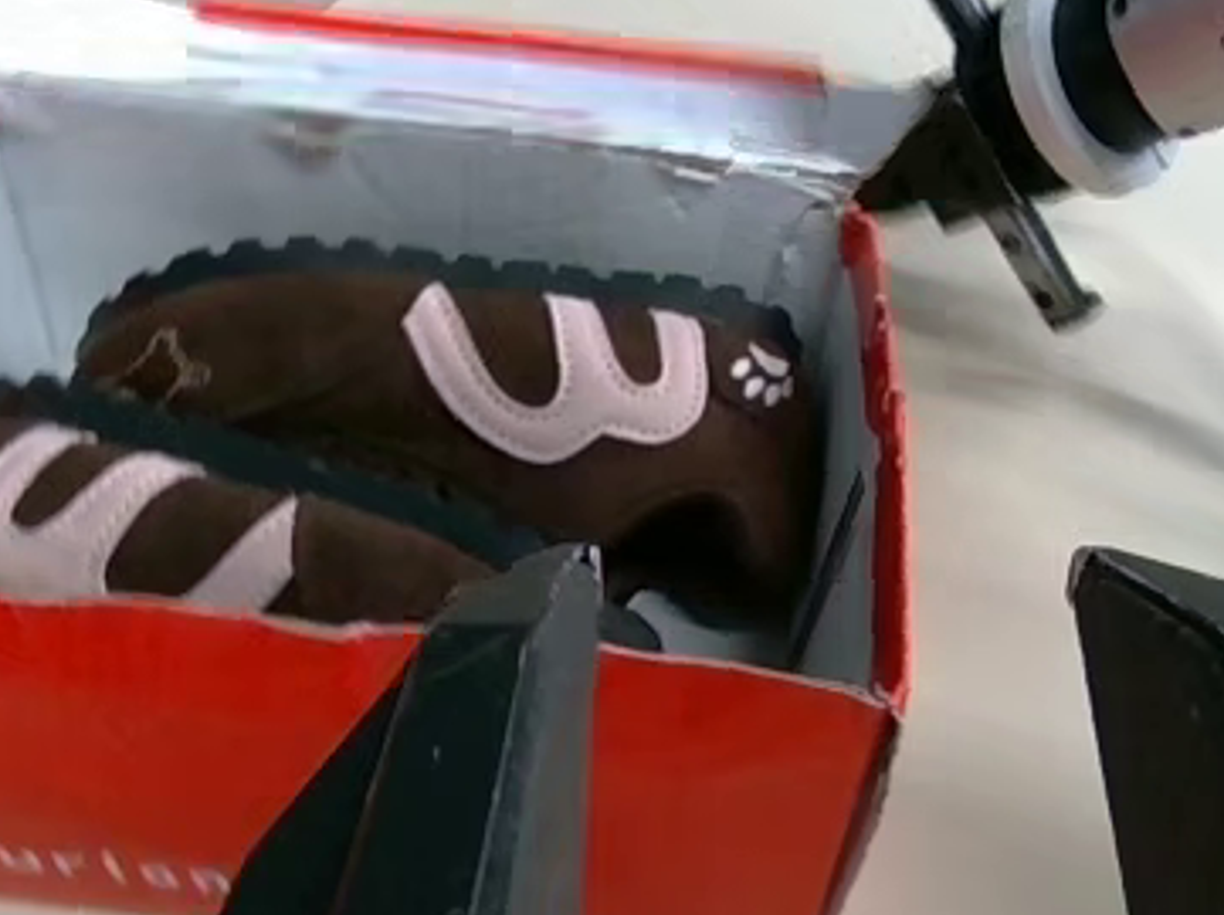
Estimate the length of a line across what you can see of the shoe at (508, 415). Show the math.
Actual size ≈ 14.5 cm
Opposite edges: (83, 347), (820, 465)
Size in the image = √((820 - 83)² + (465 - 347)²) = 746 px
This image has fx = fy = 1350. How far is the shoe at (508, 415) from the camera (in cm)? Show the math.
Distance from the camera = focal length × actual size / size in the image = 1350 × 14.5 / 746 = 26.2 cm
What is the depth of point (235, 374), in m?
0.25
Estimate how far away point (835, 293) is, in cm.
29.1
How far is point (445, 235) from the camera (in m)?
0.29
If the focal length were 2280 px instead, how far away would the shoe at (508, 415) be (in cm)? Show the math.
Distance from the camera = focal length × actual size / size in the image = 2280 × 14.5 / 746 = 44.3 cm
